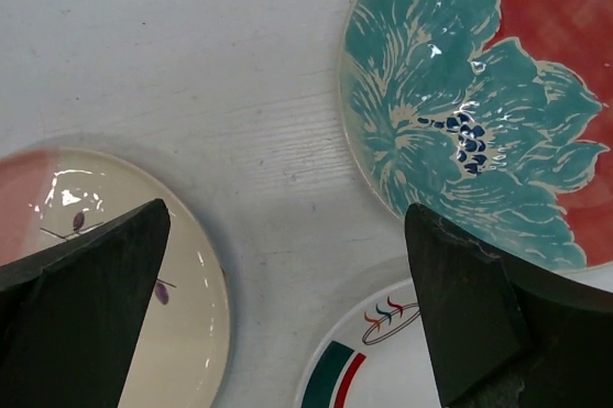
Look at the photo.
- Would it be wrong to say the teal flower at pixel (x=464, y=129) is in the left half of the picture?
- Yes.
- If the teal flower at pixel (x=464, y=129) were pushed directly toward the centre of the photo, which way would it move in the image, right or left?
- Left.
